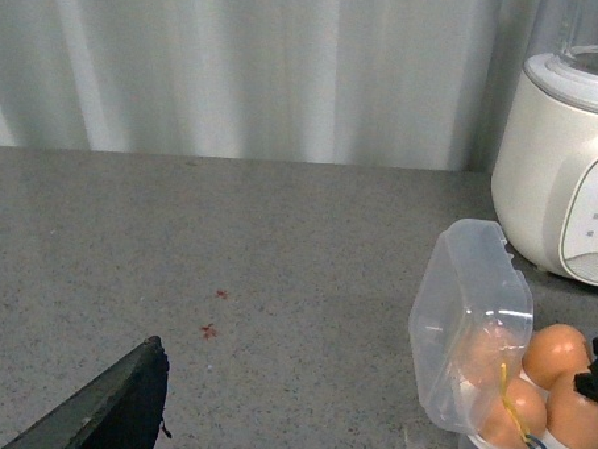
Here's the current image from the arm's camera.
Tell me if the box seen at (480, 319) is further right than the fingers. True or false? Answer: true
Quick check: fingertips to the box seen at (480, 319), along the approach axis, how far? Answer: 127 mm
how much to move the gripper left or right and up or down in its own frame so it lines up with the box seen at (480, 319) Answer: 63 mm to the right; 90 mm down
